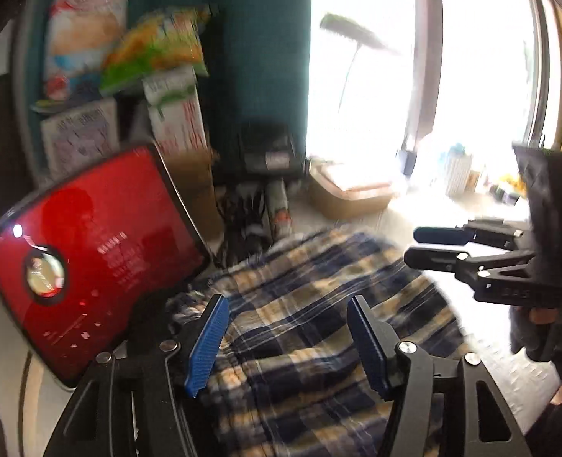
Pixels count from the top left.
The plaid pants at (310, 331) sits 6.0 in from the camera.
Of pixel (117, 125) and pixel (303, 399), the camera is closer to pixel (303, 399).
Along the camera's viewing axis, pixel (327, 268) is 7.5 in out.
